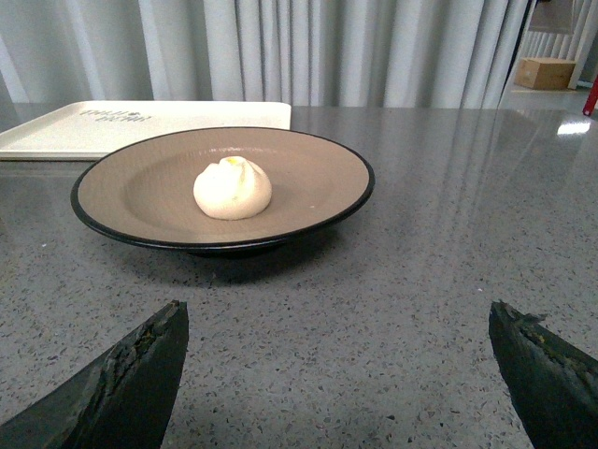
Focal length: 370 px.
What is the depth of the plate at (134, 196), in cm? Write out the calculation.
Real span ~ 20.5 cm
Opposite edges: (72, 190), (372, 190)
Apparent span = 372 - 72 = 300 px
Distance = focal length * real span / apparent span = 370 * 20.5 / 300 = 25.3 cm
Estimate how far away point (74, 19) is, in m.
0.637
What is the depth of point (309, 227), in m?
0.217
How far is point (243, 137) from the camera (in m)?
0.371
